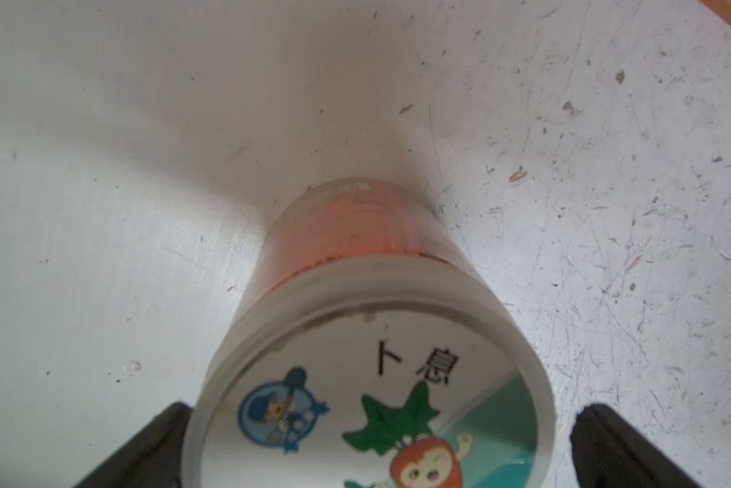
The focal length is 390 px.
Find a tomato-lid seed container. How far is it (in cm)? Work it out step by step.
Location: (371, 432)
Edges: (210, 366), (542, 366)
Span in the image = 542 - 210 = 332 px
Physical span ≈ 6.4 cm
Depth = focal length × physical span / span in the image = 390 × 6.4 / 332 = 7.5 cm
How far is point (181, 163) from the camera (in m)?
0.14
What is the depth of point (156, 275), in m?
0.15
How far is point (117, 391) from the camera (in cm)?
16.7
